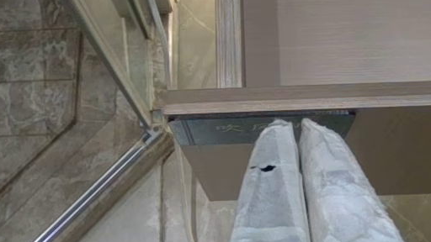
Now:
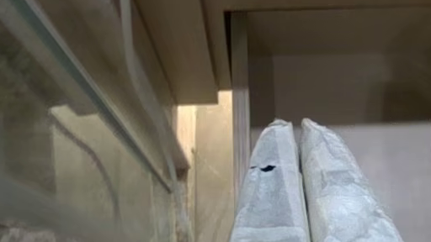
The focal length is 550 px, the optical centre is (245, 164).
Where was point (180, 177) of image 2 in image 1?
[162, 23]
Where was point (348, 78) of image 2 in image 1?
out of view
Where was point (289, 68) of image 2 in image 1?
out of view
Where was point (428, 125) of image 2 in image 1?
out of view
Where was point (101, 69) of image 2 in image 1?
out of view
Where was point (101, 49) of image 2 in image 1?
out of view
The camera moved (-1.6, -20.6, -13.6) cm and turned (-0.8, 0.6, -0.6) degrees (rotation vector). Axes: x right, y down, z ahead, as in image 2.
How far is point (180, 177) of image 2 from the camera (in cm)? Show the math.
In image 1: (162, 23)
Lens distortion: small
Corrected for the turn = (162, 23) rotated by (0.8, -0.6, 0.6) degrees = (157, 14)
Shift in y = 14 − 177 = -163 px
Pixels from centre = 14 − 164 = -150 px
Depth = (focal length × move down − pixels from centre × move ahead) / shift = (550 × (-20.6) − (-150) × (-13.6)) / (-163) = (-11330 − 2040) / (-163) = -13370 / (-163) = 82.0 cm
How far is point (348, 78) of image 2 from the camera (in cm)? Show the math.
In image 1: out of view, so can't triangulate
Depth ≈ 64.2 cm
